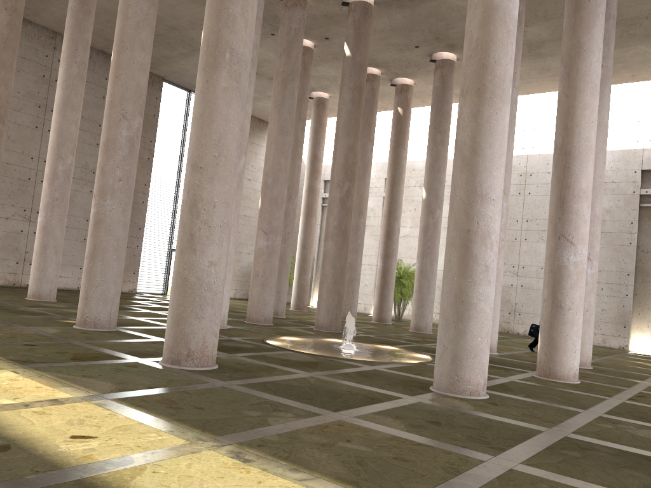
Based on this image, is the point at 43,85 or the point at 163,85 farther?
the point at 163,85

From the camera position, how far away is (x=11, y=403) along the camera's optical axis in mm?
5381

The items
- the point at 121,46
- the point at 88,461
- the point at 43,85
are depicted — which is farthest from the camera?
the point at 43,85

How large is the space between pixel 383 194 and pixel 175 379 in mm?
23819

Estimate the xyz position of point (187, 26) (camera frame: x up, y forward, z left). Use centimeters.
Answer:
(821, 2126, 521)

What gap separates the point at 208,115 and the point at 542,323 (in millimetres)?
7776

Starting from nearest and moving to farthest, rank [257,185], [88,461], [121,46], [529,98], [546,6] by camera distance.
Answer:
[88,461] → [121,46] → [546,6] → [529,98] → [257,185]

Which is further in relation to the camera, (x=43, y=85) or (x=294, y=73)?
(x=43, y=85)

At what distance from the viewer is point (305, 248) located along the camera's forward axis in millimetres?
26638

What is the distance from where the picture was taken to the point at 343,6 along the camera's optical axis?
18481 millimetres

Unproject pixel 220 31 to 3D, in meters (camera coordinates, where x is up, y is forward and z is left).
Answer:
(3.22, 8.54, 1.58)

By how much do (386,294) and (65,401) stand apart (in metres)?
18.7

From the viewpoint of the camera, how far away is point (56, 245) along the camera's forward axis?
1739cm

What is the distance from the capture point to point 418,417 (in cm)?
665

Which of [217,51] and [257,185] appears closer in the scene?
[217,51]

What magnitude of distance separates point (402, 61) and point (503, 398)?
1683 centimetres

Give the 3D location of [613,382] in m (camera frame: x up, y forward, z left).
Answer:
(-2.92, 11.85, -6.05)

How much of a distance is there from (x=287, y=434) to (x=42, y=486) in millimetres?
2290

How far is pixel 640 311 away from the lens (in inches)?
889

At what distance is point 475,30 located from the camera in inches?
346

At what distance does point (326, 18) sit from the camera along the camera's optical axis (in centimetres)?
1942

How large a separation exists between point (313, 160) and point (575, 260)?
1719 centimetres

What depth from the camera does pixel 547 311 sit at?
1142cm
